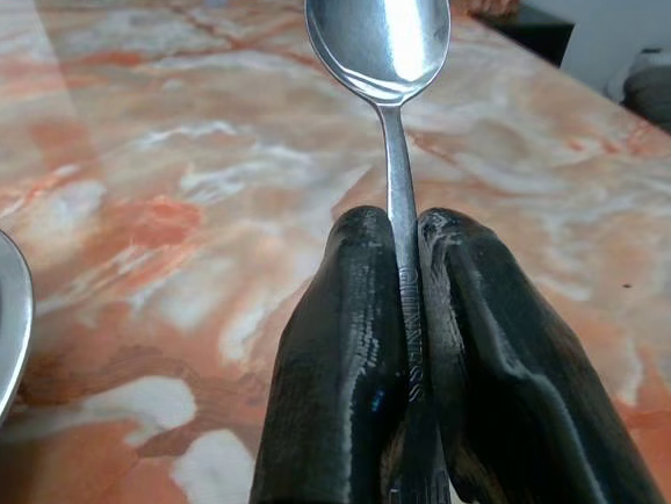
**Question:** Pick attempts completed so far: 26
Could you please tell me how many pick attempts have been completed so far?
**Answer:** So far, 26 pick attempts have been completed.

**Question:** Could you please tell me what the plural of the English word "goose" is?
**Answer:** The plural of "goose" is "geese".

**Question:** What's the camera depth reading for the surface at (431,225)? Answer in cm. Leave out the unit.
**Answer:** 8.7

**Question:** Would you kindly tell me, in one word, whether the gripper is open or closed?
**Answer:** Closed

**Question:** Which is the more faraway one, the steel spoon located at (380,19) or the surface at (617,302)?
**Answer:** surface at (617,302)

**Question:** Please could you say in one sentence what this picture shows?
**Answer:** The picture shows a metal spoon held between two black gripper fingers above an orange and white marbled surface.

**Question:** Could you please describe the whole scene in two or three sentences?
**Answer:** Two black gripper fingers hold a shiny metal spoon by its handle, with the bowl pointing away from the camera. Below is a glossy surface with a marbled pattern of orange, pink and white, and the curved rim of a metallic object shows at the left edge. A dark object and a grey area are visible in the background at the upper right.

